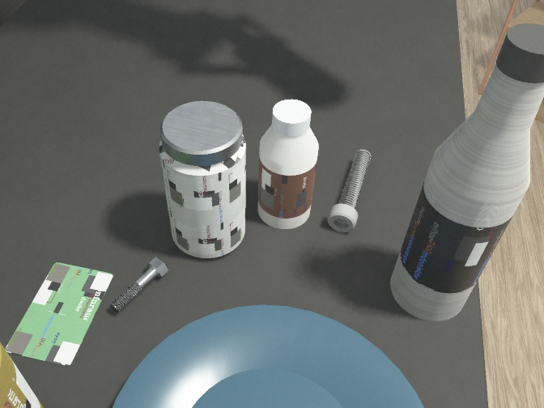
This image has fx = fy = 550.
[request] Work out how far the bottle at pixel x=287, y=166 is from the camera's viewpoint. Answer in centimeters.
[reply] 44.4 cm
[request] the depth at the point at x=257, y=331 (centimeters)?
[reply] 41.7 cm
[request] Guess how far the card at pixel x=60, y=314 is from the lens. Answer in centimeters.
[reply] 43.2 cm
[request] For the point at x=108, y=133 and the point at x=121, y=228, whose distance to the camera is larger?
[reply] the point at x=108, y=133
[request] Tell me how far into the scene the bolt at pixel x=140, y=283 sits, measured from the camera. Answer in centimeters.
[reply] 44.1 cm
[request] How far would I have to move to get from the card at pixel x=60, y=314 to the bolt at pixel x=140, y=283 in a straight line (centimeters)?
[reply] 6.7 cm
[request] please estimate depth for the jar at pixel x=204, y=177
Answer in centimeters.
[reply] 39.8 cm
